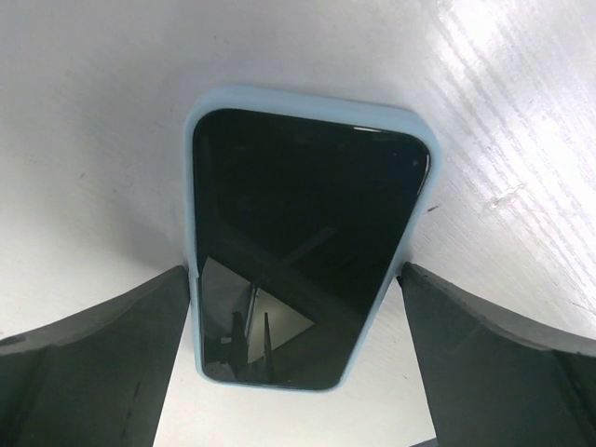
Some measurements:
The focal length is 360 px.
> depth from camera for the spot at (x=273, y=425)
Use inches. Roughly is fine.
The camera is 10 in from the spot at (x=273, y=425).
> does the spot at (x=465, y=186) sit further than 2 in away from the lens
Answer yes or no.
Yes
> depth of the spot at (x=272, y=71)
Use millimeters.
Depth: 100 mm.
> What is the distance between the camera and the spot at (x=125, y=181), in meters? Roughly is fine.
Estimated at 0.12 m.
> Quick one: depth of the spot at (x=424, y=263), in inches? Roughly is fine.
That's 6 in.
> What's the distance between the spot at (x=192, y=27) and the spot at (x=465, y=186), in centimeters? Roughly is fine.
It comes to 10 cm.
